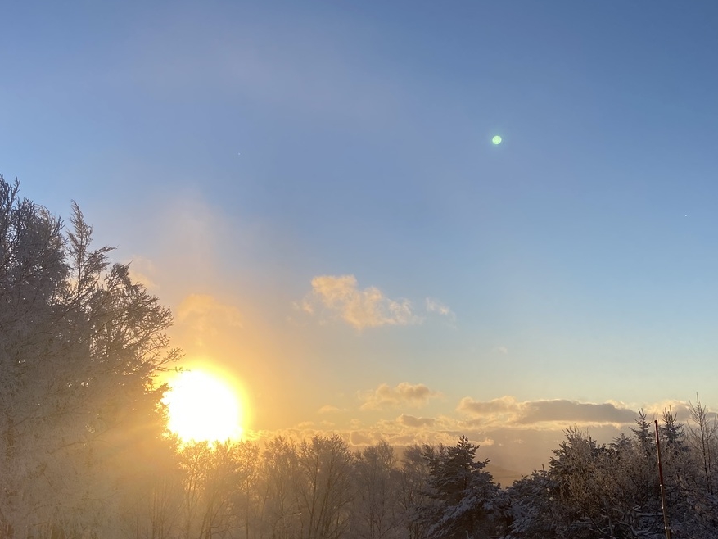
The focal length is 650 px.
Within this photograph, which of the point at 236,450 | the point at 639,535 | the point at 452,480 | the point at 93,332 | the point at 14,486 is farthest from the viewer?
the point at 236,450

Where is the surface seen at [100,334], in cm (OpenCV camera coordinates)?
(-975, 248, 2450)

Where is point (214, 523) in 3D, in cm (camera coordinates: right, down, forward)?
(-1182, 2082, 5311)

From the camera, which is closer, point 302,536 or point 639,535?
point 639,535

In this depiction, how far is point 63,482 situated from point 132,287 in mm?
7794

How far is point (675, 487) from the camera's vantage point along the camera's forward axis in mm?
33264

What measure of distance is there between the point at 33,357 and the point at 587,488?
2808cm

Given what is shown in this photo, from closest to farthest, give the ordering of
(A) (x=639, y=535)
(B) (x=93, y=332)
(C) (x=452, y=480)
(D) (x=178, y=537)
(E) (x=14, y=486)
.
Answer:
1. (E) (x=14, y=486)
2. (B) (x=93, y=332)
3. (A) (x=639, y=535)
4. (C) (x=452, y=480)
5. (D) (x=178, y=537)

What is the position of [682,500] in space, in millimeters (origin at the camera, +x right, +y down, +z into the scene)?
(16355, 11693, 33037)

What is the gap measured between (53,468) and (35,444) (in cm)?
156

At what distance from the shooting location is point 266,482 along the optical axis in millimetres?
64068

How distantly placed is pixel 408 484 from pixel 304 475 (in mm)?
10523

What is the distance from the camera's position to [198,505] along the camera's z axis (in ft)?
191

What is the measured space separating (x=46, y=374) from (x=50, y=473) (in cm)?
343

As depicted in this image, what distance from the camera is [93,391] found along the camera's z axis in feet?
73.6

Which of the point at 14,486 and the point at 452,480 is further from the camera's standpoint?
the point at 452,480

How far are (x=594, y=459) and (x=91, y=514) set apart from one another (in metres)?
26.9

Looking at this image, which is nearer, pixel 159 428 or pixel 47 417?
pixel 47 417

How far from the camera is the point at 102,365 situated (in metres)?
23.2

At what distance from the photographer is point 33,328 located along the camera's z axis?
67.1ft

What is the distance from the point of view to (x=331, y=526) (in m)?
59.1

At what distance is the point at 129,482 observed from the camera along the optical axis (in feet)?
89.4

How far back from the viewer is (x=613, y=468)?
35716 millimetres
